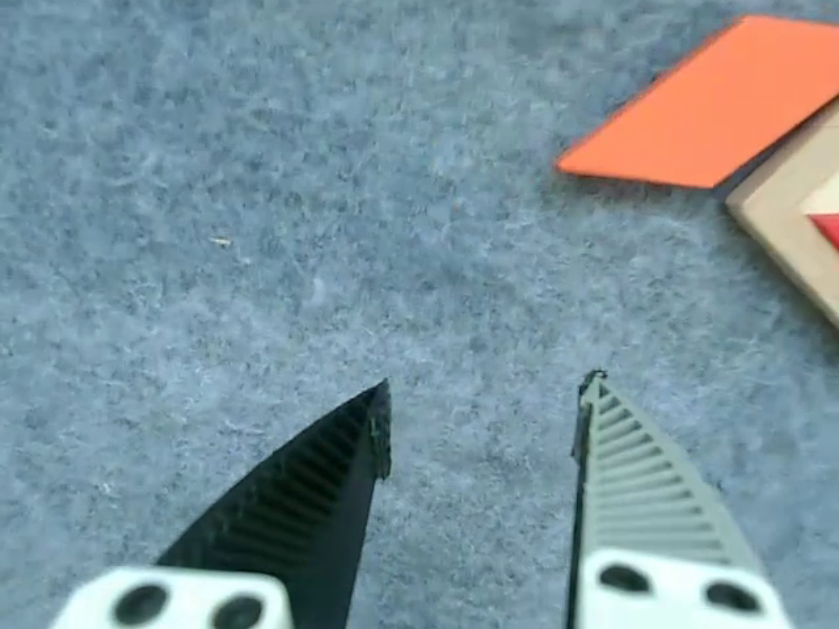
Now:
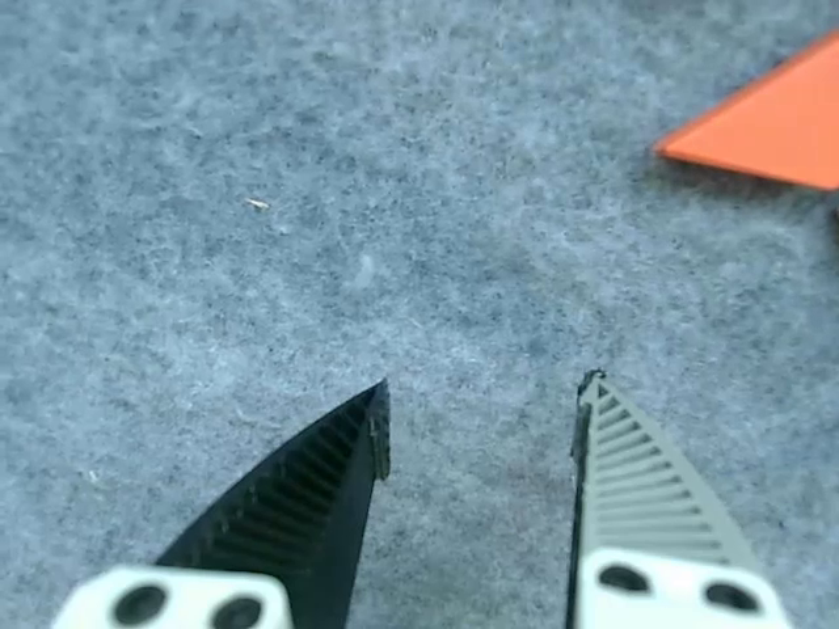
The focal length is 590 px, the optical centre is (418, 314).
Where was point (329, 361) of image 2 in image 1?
[300, 371]
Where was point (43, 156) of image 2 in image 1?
[37, 216]
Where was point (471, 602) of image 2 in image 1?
[449, 575]
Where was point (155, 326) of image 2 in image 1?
[146, 353]
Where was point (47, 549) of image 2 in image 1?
[74, 555]
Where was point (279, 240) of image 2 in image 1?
[245, 270]
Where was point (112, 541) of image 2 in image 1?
[128, 544]
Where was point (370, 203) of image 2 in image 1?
[318, 232]
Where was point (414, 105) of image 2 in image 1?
[345, 145]
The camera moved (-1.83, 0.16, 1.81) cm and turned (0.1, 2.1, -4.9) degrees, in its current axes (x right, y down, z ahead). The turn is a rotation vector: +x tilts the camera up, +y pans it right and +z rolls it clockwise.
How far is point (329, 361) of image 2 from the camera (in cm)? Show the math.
In image 1: (300, 371)
Lens distortion: small
With the camera's turn undone = (300, 371) rotated by (-0.1, -2.1, 4.9) degrees = (273, 361)
Shift in x = 273 - 329 = -56 px
Pixels from centre = 273 - 418 = -145 px
Depth = (focal length * move right - pixels from centre * move ahead) / shift = (590 * (-1.83) - (-145) * 1.81) / (-56) = (-1079.7 - (-262.45)) / (-56) = -817.25 / (-56) = 14.6 cm
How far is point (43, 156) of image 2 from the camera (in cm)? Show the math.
In image 1: (37, 216)
Lens distortion: small
With the camera's turn undone = (37, 216) rotated by (-0.1, -2.1, 4.9) degrees = (16, 181)
Shift in x = 16 - 43 = -27 px
Pixels from centre = 16 - 418 = -402 px
Depth = (focal length * move right - pixels from centre * move ahead) / shift = (590 * (-1.83) - (-402) * 1.81) / (-27) = (-1079.7 - (-727.62)) / (-27) = -352.08 / (-27) = 13.0 cm
